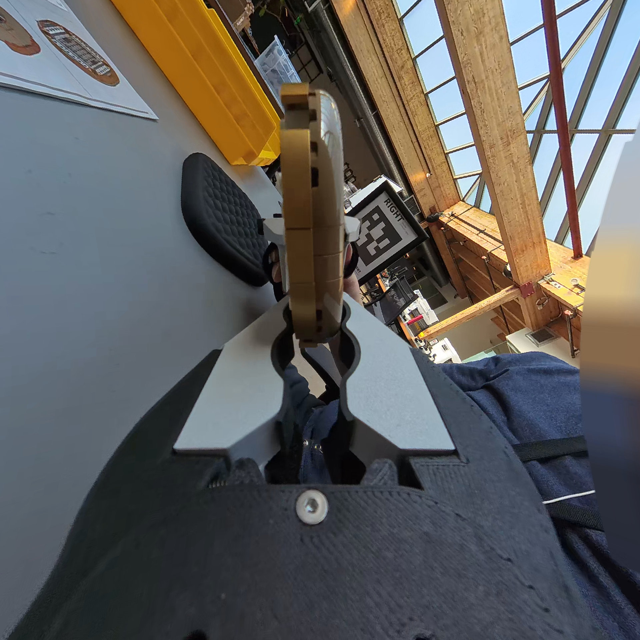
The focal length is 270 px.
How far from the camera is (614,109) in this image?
13.927ft

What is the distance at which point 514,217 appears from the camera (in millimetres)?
4496

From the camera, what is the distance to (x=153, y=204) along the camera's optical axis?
0.233 metres

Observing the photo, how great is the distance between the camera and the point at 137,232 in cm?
19.9

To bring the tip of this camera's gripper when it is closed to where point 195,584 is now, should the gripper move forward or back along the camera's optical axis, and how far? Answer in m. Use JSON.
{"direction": "back", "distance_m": 0.111}

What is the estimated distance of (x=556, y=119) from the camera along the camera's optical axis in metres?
3.948

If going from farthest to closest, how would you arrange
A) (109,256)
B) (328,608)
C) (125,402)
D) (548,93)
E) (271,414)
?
(548,93) → (109,256) → (125,402) → (271,414) → (328,608)

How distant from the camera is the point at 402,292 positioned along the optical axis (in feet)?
9.747

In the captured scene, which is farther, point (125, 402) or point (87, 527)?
point (125, 402)

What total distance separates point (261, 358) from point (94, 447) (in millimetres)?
89

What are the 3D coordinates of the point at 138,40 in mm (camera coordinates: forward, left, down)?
(390, 263, -405)

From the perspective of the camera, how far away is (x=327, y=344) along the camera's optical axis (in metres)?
0.628

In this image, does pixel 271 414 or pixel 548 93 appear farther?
pixel 548 93

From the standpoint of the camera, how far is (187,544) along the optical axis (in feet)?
0.150

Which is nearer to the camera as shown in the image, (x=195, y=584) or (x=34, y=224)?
(x=195, y=584)

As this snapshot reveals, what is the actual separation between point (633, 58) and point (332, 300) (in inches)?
275.61

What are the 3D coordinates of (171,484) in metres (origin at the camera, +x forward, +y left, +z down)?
(0.057, 0.032, 0.035)

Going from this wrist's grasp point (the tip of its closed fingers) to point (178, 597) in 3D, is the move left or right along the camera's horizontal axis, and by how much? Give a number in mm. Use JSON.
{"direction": "left", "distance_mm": 21}

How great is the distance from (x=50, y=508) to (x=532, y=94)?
7282mm

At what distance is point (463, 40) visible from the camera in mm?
3283

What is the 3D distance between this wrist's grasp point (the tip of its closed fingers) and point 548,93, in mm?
7211

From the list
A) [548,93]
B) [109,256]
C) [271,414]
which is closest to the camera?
[271,414]

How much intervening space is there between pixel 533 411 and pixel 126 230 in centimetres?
42.4

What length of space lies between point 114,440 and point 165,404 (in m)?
0.075

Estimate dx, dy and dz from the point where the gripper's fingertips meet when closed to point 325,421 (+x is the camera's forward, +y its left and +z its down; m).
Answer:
(0.158, -0.007, 0.131)

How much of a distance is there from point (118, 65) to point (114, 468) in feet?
1.421

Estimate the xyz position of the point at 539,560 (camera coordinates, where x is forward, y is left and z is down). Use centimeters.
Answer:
(4.7, -3.8, 4.2)
